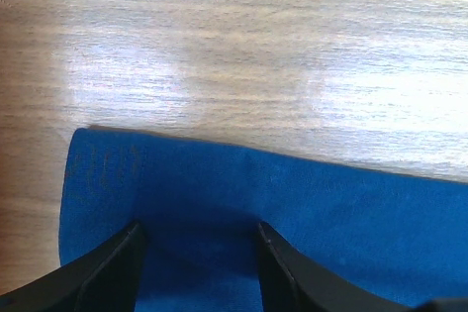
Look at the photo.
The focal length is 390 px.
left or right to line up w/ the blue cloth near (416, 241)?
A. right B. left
A

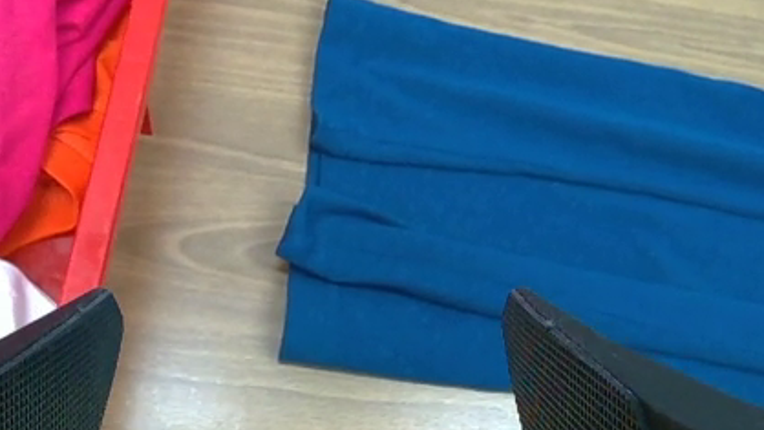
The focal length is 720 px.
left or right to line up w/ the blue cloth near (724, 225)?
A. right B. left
A

